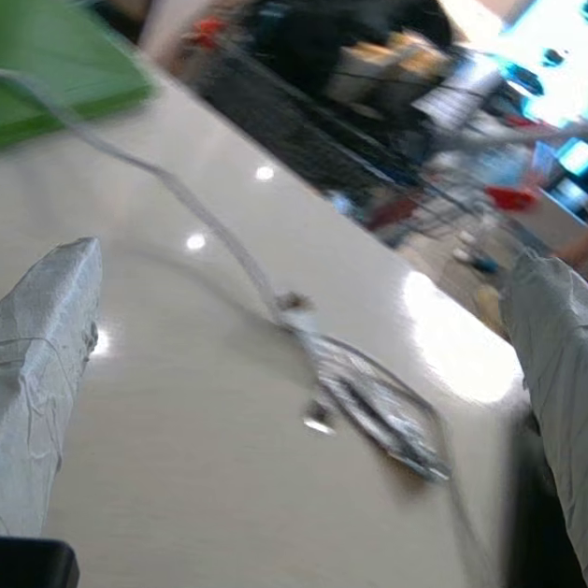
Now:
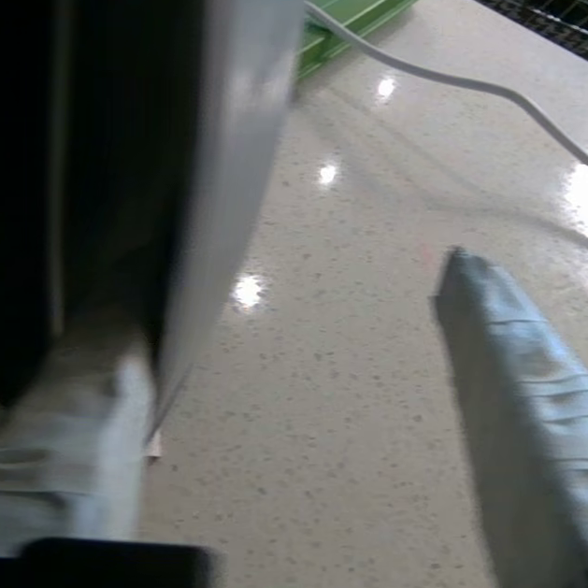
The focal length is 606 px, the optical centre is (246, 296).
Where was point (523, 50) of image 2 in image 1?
[227, 150]
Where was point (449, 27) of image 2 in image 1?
[173, 123]
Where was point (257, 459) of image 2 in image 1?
out of view
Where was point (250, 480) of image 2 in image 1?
out of view
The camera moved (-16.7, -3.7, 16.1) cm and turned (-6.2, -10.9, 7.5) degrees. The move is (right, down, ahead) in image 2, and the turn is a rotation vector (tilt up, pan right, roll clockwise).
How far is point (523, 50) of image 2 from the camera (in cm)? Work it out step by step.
In image 1: (227, 150)
Lens distortion: small
Without the rotation = (227, 150) rotated by (6.2, 10.9, -7.5) degrees = (320, 73)
Disparity in x = 320 − 523 = -203 px
Pixels from centre = 320 − 246 = 74 px
Depth = (focal length × move right − pixels from centre × move ahead) ÷ disparity = (606 × (-16.7) − 74 × 16.1) ÷ (-203) = (-10120.2 − 1191.4) ÷ (-203) = -11311.6 ÷ (-203) = 55.7 cm
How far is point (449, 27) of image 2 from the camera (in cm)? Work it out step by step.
In image 1: (173, 123)
Lens distortion: small
Without the rotation = (173, 123) rotated by (6.2, 10.9, -7.5) degrees = (261, 55)
Disparity in x = 261 − 449 = -188 px
Pixels from centre = 261 − 246 = 15 px
Depth = (focal length × move right − pixels from centre × move ahead) ÷ disparity = (606 × (-16.7) − 15 × 16.1) ÷ (-188) = (-10120.2 − 241.5) ÷ (-188) = -10361.7 ÷ (-188) = 55.1 cm
